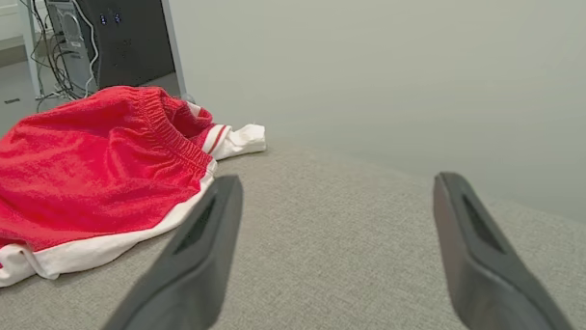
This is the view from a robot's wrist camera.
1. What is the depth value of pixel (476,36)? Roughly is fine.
623 millimeters.
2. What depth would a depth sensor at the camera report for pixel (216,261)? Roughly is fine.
85 millimeters.
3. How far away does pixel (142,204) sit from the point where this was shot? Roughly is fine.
386 millimeters.
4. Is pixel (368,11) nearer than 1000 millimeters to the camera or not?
Yes.
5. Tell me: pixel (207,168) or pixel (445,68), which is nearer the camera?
Pixel (207,168).
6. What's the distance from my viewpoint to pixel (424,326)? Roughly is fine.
273 millimeters.
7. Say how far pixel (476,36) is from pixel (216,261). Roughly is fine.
629 millimeters.
